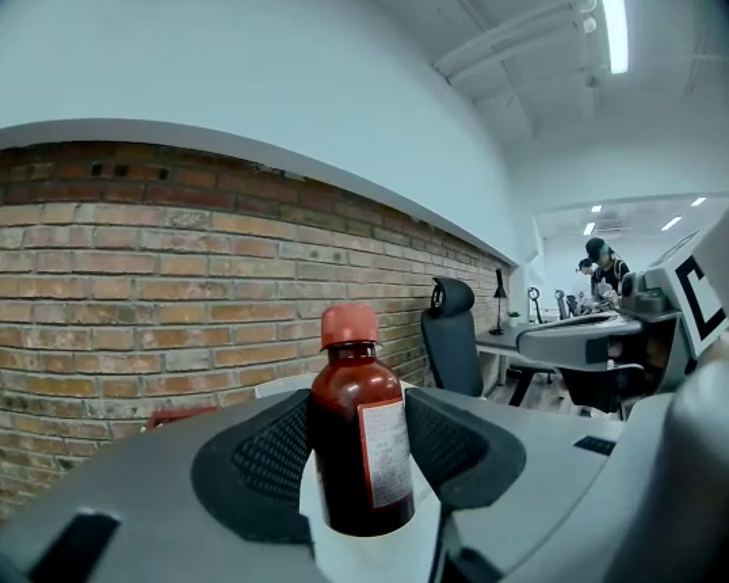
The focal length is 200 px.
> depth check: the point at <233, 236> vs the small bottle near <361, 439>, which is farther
the point at <233, 236>
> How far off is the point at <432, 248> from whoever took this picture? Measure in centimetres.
approximately 102.0cm
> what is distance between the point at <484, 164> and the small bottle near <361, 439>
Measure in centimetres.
approximately 190.1cm
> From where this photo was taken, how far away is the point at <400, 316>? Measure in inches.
approximately 33.4in
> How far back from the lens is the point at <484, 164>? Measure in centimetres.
approximately 134.1cm
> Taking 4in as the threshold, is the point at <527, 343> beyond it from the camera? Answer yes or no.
yes
